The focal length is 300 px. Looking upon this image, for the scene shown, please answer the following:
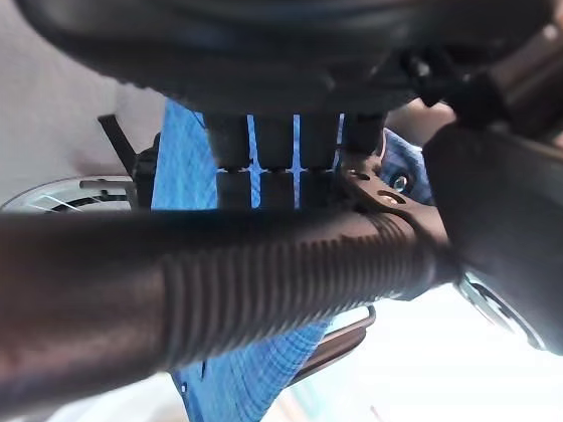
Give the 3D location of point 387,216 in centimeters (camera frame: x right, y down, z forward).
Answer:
(3.0, 0.2, 8.4)

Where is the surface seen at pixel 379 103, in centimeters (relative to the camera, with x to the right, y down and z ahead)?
(2.3, -2.5, 7.0)

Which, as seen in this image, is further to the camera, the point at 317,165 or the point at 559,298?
the point at 317,165

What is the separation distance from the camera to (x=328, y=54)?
5.5 cm

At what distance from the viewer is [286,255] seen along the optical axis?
64 mm

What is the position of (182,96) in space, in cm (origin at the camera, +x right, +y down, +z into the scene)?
(-2.0, -2.4, 6.6)

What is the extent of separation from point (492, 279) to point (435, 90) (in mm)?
48

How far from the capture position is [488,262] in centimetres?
7.0

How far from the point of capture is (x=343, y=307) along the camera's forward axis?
0.237 feet

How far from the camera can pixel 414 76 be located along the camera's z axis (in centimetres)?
5.9

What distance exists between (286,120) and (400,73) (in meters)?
0.05

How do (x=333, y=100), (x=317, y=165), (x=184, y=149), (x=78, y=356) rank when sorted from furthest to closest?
(x=184, y=149) > (x=317, y=165) > (x=333, y=100) > (x=78, y=356)

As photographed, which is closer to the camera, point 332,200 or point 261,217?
point 261,217

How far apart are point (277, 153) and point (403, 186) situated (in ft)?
0.35

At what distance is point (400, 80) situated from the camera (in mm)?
61

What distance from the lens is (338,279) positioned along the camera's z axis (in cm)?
6.8

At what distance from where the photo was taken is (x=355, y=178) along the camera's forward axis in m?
0.11

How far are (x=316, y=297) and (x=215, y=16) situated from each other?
0.181 ft

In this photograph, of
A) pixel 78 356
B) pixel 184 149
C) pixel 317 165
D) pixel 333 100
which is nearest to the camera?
pixel 78 356

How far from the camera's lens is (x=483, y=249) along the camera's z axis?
0.226ft

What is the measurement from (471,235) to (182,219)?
66mm
